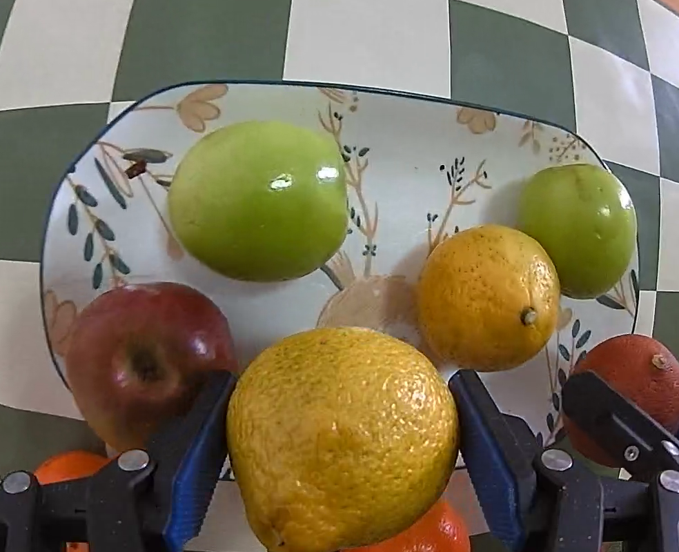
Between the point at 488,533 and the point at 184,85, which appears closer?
the point at 184,85

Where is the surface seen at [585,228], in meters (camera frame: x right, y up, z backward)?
(0.095, 0.018, -0.143)

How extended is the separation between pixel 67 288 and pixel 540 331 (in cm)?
17.8

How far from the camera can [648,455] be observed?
0.097 m

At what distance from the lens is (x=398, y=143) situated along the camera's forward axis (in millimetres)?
169

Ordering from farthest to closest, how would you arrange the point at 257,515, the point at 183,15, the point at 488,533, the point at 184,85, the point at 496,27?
the point at 488,533
the point at 496,27
the point at 183,15
the point at 184,85
the point at 257,515

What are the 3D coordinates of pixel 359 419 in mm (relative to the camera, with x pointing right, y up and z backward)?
(4, -30, -85)

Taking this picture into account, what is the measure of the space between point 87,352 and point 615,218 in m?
0.195

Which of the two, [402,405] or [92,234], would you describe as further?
[92,234]

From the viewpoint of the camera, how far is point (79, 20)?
6.02 inches

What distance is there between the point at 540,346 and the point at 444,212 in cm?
7.4

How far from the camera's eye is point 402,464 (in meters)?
0.084

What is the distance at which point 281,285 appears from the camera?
0.570ft

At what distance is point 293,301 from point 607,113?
0.212 metres

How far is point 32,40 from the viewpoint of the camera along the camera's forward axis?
0.489 ft

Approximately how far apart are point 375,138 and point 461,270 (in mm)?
67

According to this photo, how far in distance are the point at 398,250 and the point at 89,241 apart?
0.427ft

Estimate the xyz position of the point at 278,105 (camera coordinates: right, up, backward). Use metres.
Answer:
(-0.023, 0.065, -0.152)

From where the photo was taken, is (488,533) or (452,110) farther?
(488,533)

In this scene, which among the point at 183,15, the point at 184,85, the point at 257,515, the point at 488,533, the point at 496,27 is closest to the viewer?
the point at 257,515

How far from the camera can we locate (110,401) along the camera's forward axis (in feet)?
0.362

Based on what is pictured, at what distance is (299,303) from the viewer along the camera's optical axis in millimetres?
176

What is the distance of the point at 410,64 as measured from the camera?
0.598ft
